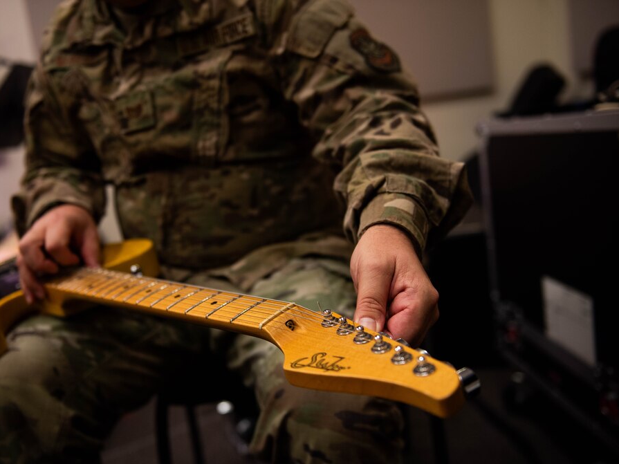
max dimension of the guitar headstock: 18.4 cm
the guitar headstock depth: 61.9 cm
